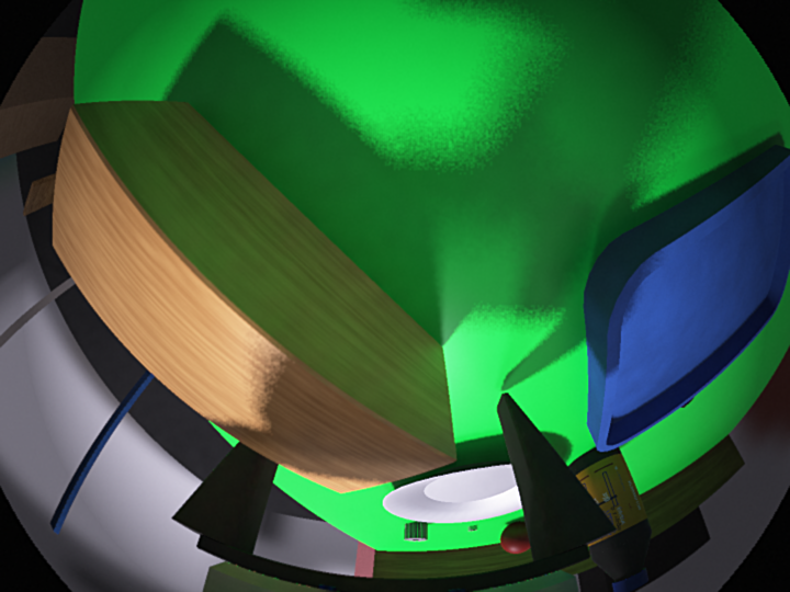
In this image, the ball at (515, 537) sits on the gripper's right.
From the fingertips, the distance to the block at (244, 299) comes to 95 mm.
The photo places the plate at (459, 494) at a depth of 200 mm.
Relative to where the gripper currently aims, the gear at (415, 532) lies 25 mm to the right and 286 mm down.
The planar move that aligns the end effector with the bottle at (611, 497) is 174 mm to the right and 99 mm down.
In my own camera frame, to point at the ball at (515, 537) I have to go down.
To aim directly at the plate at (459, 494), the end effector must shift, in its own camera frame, down.
